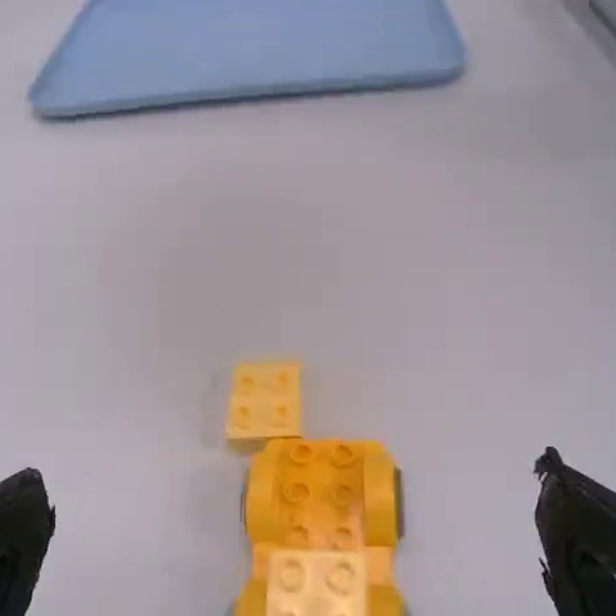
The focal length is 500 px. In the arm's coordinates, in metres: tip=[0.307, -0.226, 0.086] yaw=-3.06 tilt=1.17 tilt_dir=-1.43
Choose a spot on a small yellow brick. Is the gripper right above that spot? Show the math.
Small yellow brick: at (265, 402)
Spot straight below the gripper: (334, 593)
Offset right in the image ≈ -0.028 m
Offset up in the image ≈ 0.082 m
Image right, in the arm's axes = (cos(yaw), sin(yaw)) = (cos(-3.06), sin(-3.06)) = (-0.997, -0.082)
Image up, in the arm's axes = (-sin(yaw), cos(yaw)) = (0.082, -0.997)
Move = offset right × image right + offset up × image up = -0.028 × (-0.997, -0.082) + 0.082 × (0.082, -0.997) = (0.035, -0.079) m
Target = tip + move = (0.307, -0.226) + (0.035, -0.079) = (0.342, -0.305) m
Distance to move = √(0.035² + (-0.079)²) = 0.086 m
Lined up (within 0.02 m)? 0.086 ≥ 0.02, so no
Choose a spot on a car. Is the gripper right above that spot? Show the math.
Car: at (322, 507)
Spot straight below the gripper: (334, 593)
Offset right in the image ≈ -0.004 m
Offset up in the image ≈ 0.033 m
Image right, in the arm's axes = (cos(yaw), sin(yaw)) = (cos(-3.06), sin(-3.06)) = (-0.997, -0.082)
Image up, in the arm's axes = (-sin(yaw), cos(yaw)) = (0.082, -0.997)
Move = offset right × image right + offset up × image up = -0.004 × (-0.997, -0.082) + 0.033 × (0.082, -0.997) = (0.007, -0.033) m
Target = tip + move = (0.307, -0.226) + (0.007, -0.033) = (0.314, -0.259) m
Distance to move = √(0.007² + (-0.033)²) = 0.034 m
Lined up (within 0.02 m)? 0.034 ≥ 0.02, so no
